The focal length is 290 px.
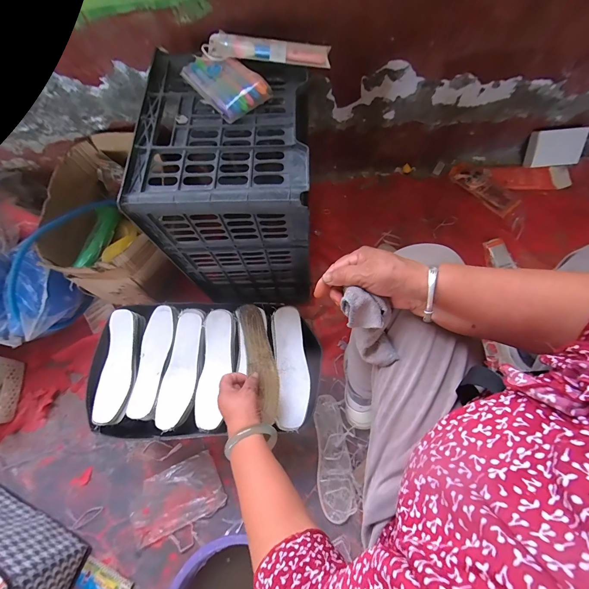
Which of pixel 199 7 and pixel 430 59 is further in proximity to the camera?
pixel 430 59

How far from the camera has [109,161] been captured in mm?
758

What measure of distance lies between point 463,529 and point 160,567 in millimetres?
783

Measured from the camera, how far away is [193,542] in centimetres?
66.1

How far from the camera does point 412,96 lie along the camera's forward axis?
0.78 m

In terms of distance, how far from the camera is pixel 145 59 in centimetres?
62.7

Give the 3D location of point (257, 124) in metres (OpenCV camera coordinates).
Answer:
(-0.059, -0.273, 0.467)

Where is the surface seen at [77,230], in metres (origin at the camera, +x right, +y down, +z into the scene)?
(-0.534, -0.159, 0.715)

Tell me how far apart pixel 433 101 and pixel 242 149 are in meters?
0.65

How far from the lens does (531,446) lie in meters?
0.19

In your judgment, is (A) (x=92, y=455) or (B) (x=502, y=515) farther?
(A) (x=92, y=455)

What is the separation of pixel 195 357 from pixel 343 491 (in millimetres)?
465

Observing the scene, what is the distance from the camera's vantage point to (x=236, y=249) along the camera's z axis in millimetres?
550

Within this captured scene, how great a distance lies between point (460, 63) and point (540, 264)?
593 mm

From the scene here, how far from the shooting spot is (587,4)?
24.33 inches

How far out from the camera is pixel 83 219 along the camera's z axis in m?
0.73

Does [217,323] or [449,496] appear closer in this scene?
[449,496]

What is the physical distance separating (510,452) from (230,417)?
1.144ft

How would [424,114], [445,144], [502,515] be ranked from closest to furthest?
[502,515], [424,114], [445,144]

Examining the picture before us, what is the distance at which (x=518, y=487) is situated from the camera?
0.17 metres

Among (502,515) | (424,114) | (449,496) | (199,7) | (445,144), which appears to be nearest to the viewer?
(502,515)

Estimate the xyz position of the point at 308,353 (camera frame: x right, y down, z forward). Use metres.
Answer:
(0.030, 0.126, 0.617)

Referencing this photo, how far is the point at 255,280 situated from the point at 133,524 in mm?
632
